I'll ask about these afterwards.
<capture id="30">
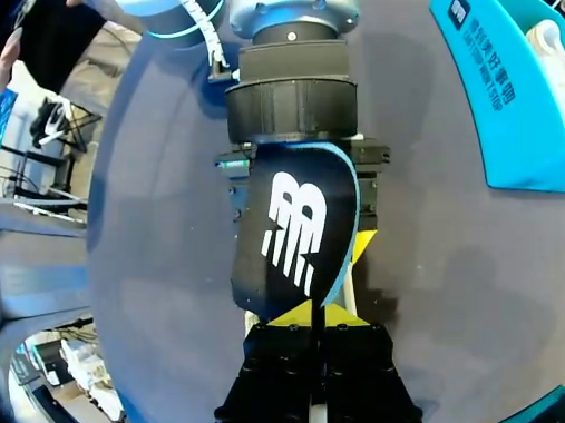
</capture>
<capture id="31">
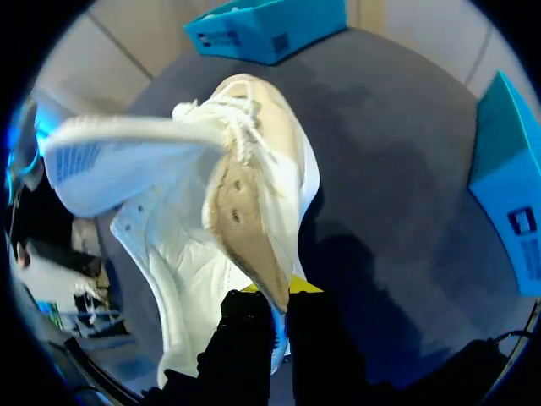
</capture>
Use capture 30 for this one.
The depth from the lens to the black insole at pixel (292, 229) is 11.0 cm.
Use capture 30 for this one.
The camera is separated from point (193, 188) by 28.2 cm.
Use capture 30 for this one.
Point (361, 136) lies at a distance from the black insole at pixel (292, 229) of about 9.2 cm.
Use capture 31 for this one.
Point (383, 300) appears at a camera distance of 15.7 cm.
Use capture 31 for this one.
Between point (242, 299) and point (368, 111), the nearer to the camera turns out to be point (242, 299).
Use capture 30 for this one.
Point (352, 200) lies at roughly 11.0 cm from the camera.
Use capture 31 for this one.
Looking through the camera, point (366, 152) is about 19.8 cm away.
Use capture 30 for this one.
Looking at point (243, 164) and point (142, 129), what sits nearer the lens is point (243, 164).
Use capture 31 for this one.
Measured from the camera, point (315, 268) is 18.4 cm away.
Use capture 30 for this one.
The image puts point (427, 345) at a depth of 19.7 cm.
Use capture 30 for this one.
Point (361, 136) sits 15.5 cm from the camera.
